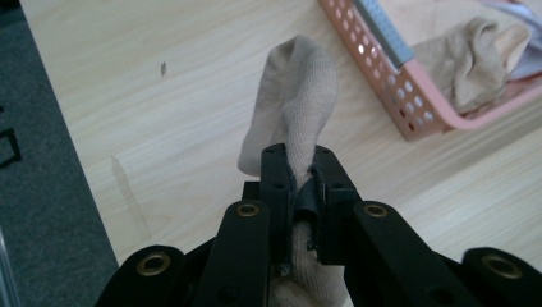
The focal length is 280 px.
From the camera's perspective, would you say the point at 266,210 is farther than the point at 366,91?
No

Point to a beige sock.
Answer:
[294, 104]

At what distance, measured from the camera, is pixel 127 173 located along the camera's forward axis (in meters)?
0.269

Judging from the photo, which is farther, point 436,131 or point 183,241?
point 183,241

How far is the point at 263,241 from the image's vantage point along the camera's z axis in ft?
0.201

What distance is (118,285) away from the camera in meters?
0.053

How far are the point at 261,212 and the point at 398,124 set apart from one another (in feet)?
0.811

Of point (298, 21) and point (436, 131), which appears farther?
point (298, 21)

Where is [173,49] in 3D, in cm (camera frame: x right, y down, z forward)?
(-10.5, -11.2, 29.5)

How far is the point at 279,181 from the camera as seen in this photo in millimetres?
86

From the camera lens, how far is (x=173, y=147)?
27.4 cm

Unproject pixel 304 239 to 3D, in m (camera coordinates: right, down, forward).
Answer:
(0.011, 0.027, 0.087)

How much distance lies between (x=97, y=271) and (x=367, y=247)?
3.394 feet

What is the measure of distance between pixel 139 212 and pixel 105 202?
0.116 feet

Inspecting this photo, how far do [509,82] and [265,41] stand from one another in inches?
10.27

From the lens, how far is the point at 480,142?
28.1 cm

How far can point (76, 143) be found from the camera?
27.5 cm

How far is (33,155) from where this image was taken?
0.925 m
